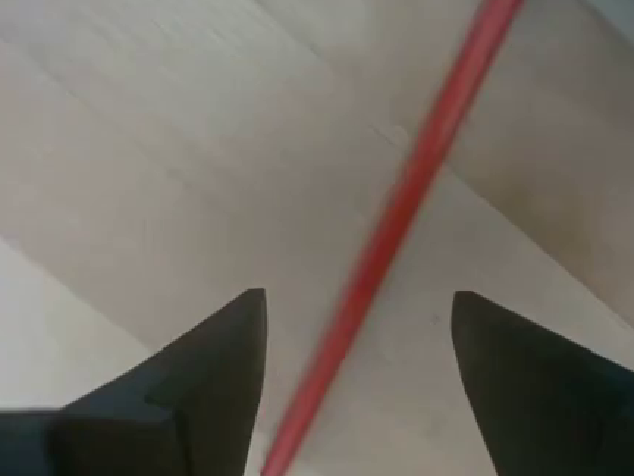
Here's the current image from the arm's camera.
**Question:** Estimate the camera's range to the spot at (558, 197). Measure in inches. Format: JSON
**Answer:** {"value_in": 4.6}

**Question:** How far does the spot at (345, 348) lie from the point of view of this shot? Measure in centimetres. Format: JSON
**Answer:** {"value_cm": 13.4}

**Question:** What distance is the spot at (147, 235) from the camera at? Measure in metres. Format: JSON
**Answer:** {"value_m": 0.133}

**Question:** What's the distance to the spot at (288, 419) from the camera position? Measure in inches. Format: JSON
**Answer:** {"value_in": 5.6}

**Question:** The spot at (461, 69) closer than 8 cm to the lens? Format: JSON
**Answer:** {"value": false}

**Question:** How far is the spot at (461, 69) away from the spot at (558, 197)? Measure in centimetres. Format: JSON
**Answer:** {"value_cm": 4.0}

